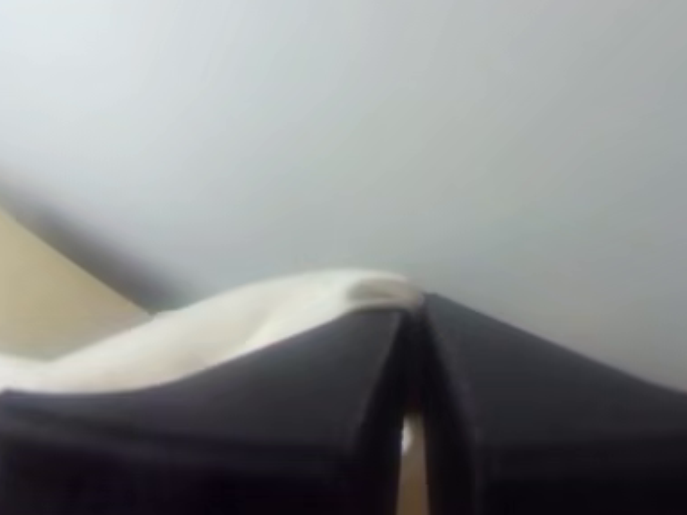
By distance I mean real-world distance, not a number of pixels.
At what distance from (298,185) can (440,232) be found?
166 mm

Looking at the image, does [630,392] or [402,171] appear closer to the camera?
[630,392]

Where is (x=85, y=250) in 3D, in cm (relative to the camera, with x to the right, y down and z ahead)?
(-44.2, 0.2, 99.3)

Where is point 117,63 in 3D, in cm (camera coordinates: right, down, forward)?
(-29.8, -23.7, 73.1)

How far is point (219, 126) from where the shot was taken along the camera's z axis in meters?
0.685

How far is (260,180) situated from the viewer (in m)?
0.695

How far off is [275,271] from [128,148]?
267 millimetres

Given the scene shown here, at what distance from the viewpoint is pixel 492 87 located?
501 millimetres

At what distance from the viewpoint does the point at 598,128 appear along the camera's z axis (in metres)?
0.472

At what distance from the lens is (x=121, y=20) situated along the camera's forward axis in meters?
0.692

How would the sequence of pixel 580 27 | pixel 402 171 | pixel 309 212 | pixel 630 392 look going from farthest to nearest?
pixel 309 212 → pixel 402 171 → pixel 580 27 → pixel 630 392

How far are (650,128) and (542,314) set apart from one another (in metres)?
0.225

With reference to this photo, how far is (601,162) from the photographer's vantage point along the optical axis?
0.485 meters

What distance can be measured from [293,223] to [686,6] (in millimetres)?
471

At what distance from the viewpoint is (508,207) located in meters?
0.553

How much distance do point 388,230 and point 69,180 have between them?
571 millimetres

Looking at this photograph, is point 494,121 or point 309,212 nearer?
point 494,121

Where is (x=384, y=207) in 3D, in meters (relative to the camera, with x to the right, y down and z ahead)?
(0.042, -0.051, 0.625)

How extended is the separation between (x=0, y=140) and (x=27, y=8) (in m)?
0.314

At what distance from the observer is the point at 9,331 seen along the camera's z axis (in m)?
0.674

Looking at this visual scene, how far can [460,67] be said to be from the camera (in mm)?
506

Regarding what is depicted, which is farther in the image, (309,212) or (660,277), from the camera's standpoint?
(309,212)

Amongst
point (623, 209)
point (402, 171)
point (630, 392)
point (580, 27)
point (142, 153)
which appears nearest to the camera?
point (630, 392)
